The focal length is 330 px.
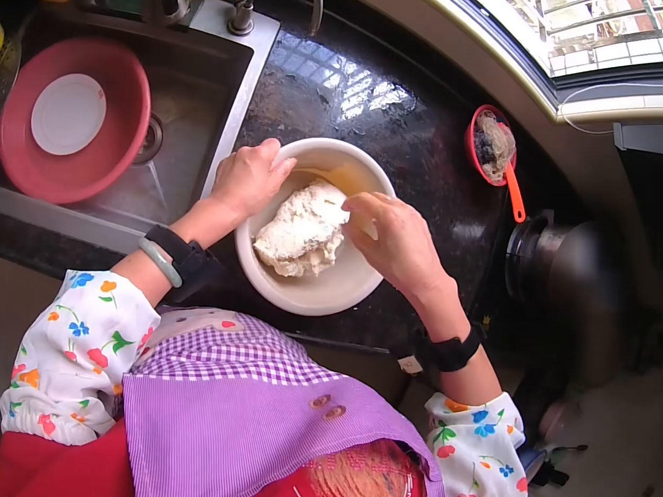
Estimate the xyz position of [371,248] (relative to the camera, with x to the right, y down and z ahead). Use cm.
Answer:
(4.1, 0.0, 33.9)

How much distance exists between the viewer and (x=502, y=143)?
22.92 inches

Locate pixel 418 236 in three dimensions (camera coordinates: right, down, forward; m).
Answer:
(0.086, -0.012, 0.313)

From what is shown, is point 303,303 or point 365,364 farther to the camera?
point 365,364

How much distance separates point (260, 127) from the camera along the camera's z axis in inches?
18.34

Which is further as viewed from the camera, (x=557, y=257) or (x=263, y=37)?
(x=557, y=257)

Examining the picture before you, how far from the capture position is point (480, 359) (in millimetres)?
305

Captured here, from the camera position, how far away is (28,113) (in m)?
0.401

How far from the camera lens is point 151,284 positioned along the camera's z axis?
0.889 feet

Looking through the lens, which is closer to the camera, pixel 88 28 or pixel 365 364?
pixel 88 28

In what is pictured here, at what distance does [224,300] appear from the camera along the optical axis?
514 mm

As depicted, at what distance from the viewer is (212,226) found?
31.5 cm

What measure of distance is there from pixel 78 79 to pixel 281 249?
55.0 cm

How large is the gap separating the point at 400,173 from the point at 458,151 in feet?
0.540

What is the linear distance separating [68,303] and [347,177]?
396 mm

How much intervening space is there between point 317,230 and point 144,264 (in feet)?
0.775

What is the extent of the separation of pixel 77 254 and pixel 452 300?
19.58 inches

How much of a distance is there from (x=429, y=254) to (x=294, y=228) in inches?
7.76

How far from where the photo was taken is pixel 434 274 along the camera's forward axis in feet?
1.008

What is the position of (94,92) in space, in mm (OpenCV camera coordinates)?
(-457, -320, 468)

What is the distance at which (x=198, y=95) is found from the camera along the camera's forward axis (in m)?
0.607
